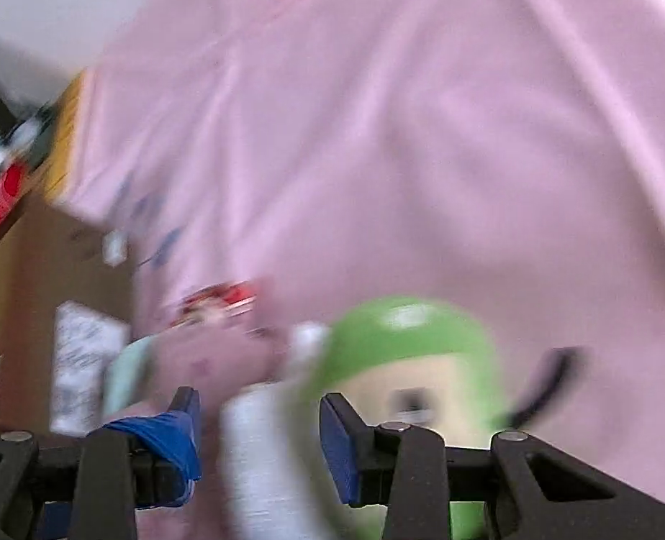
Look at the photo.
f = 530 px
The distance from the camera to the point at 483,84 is 27.1 centimetres.
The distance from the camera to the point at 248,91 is 40.8 centimetres.
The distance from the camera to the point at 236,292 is 32.0 centimetres.
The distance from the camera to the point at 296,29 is 39.9 centimetres.
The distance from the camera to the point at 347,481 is 9.6 centimetres.
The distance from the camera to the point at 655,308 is 18.5 centimetres.
